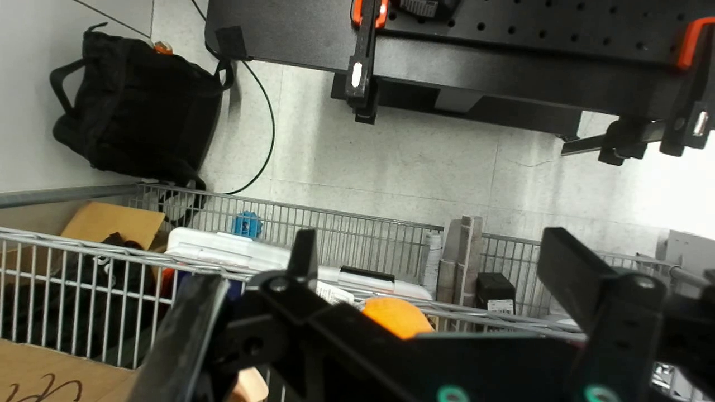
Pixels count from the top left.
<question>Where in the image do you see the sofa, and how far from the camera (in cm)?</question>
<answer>no sofa visible</answer>
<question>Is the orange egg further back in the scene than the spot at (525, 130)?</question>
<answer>no</answer>
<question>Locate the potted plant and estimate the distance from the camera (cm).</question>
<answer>not in frame</answer>
